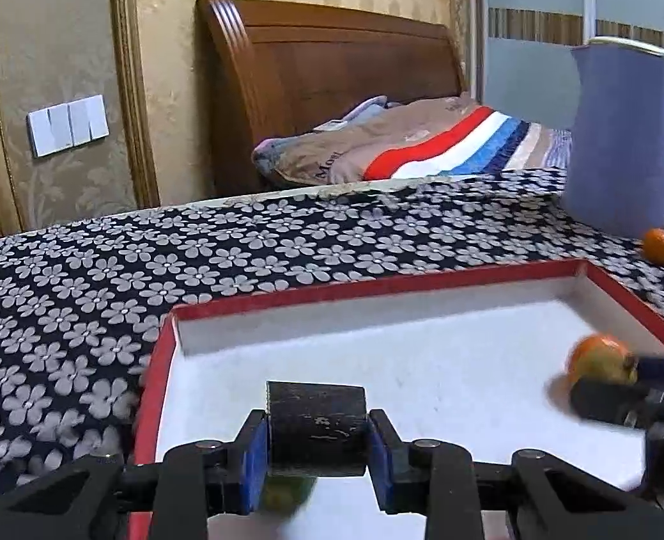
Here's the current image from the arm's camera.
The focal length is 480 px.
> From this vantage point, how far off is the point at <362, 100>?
The point at <362, 100> sits about 1629 millimeters away.
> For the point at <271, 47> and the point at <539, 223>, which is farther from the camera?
That would be the point at <271, 47>.
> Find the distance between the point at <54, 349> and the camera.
Roughly 310 millimeters.
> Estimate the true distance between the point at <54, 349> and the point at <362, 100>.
Around 1507 millimeters, point to point.
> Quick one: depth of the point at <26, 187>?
Approximately 766 millimeters.
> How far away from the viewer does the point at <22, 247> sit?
The depth is 476 millimeters.
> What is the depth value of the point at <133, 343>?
313 millimeters.
